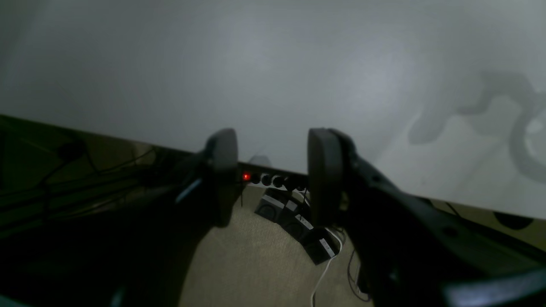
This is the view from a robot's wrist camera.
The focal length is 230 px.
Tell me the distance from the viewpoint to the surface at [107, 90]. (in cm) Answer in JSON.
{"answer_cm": 17.4}

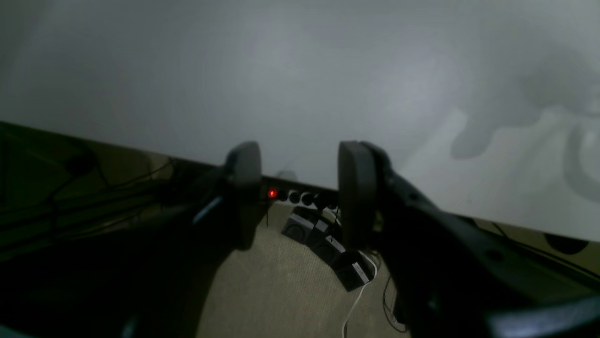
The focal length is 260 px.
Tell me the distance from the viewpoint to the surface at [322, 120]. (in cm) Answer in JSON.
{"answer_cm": 17.2}

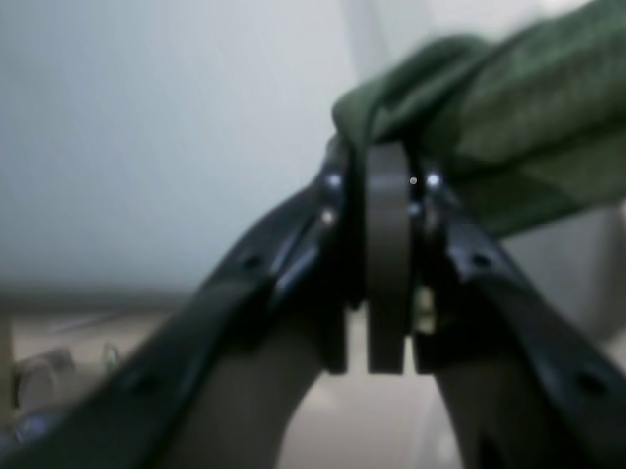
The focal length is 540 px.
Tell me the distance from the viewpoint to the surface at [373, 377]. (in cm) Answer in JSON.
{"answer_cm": 56.0}

